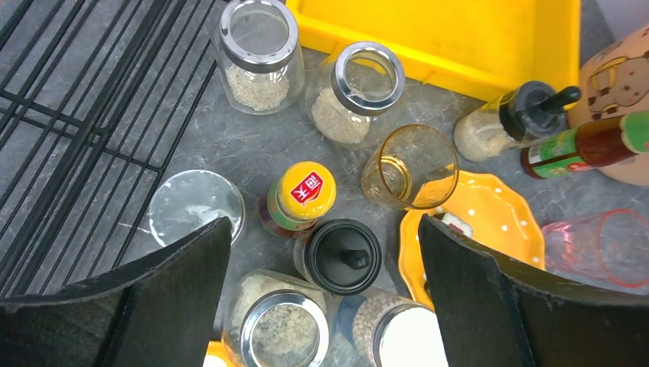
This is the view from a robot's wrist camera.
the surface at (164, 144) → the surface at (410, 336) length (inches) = 11.9
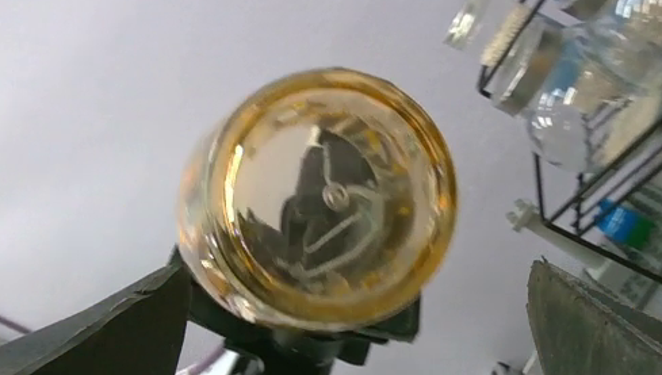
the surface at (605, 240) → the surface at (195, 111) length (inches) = 20.8
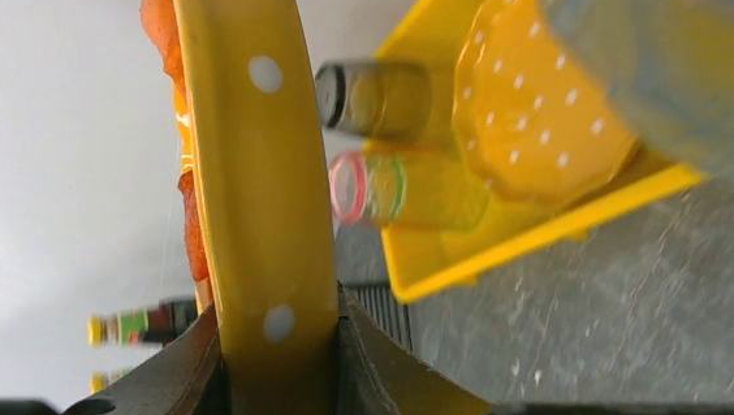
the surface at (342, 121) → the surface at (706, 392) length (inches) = 13.1
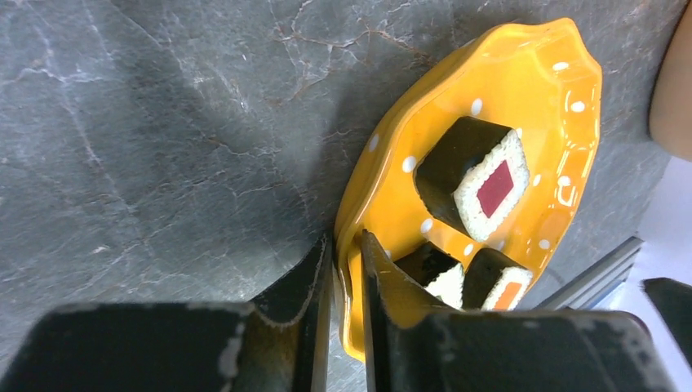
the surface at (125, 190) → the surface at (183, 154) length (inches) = 0.7
